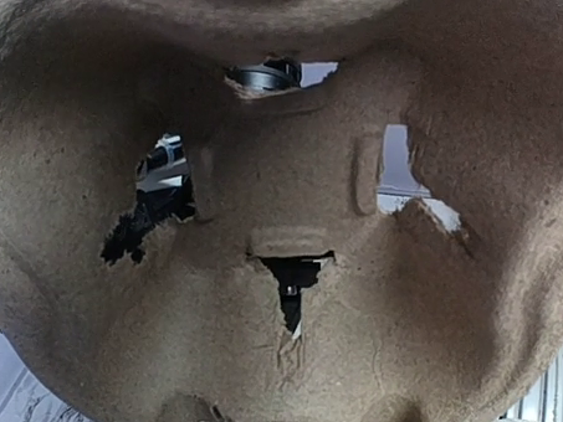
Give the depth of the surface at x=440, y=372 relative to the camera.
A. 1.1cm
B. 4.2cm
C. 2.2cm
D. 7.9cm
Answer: D.
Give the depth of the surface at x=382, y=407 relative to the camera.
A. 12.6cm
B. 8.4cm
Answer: B.
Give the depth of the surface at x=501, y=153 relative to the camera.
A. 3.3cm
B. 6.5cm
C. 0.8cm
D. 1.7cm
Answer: B.
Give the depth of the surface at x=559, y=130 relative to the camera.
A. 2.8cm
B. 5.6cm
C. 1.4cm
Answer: B.
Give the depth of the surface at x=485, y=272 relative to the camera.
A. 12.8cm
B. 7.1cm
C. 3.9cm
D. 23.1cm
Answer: B.
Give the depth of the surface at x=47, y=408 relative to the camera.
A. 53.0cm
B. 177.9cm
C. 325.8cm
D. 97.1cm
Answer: A.
